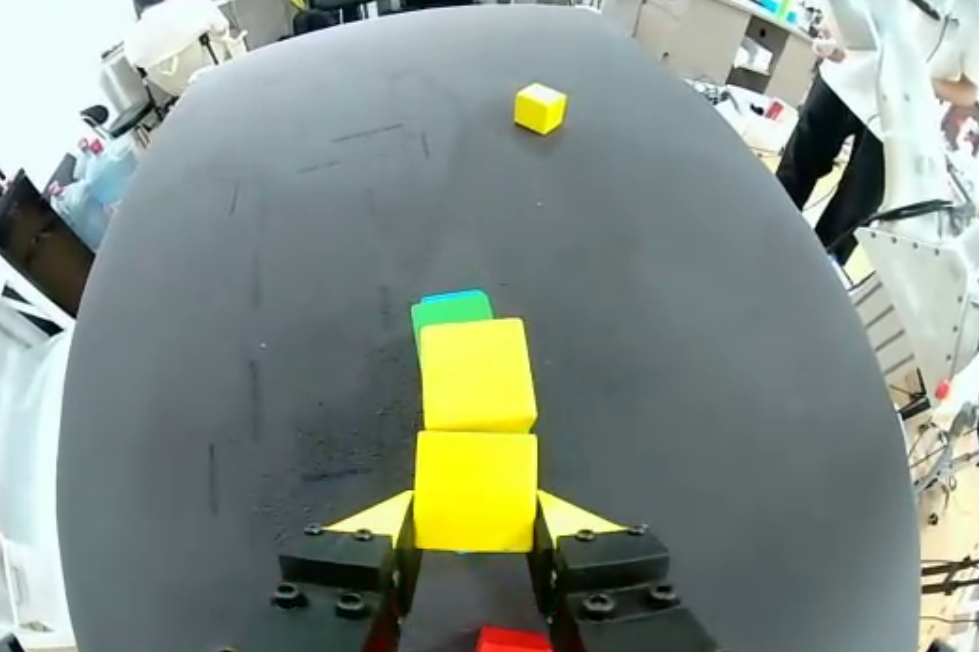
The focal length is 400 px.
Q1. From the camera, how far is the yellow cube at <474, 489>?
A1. 9.7 centimeters.

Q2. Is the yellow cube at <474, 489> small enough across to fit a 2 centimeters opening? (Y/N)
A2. N.

